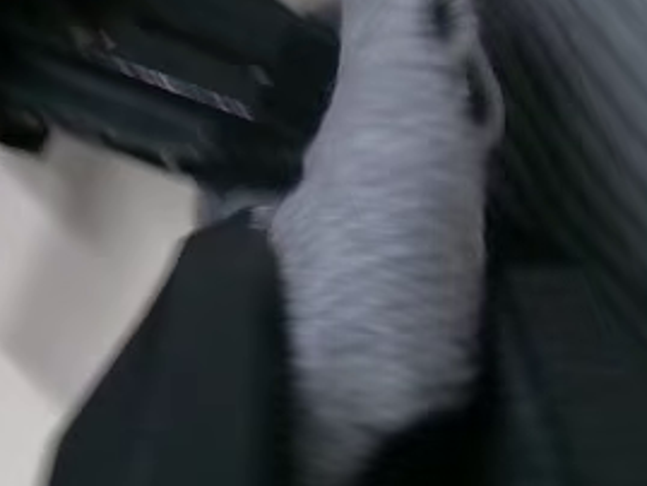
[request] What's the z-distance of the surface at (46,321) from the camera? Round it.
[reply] Approximately 20 cm
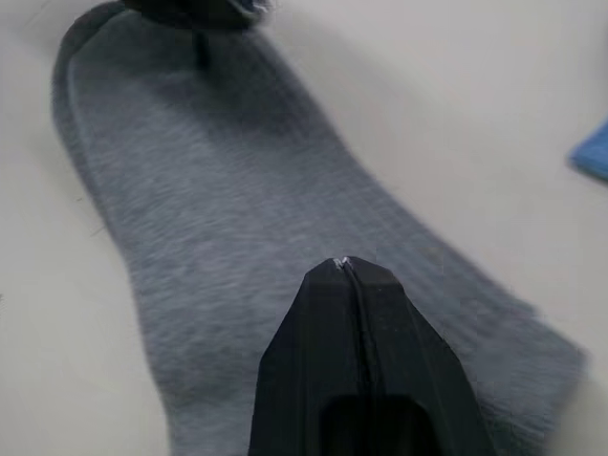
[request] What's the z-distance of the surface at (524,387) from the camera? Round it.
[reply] Approximately 8 cm
